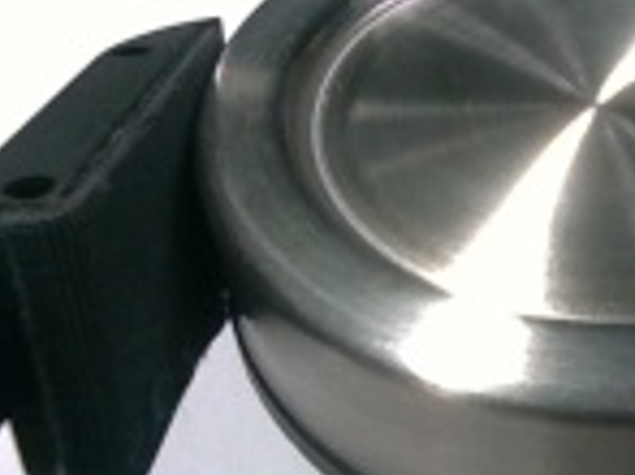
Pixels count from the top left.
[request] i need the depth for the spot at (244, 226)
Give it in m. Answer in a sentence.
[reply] The estimated depth of the spot at (244, 226) from the camera is 0.084 meters.
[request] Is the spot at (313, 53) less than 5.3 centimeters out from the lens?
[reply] no
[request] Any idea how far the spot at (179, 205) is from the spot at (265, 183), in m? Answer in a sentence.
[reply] distance from the spot at (179, 205) to the spot at (265, 183) is roughly 0.010 meters
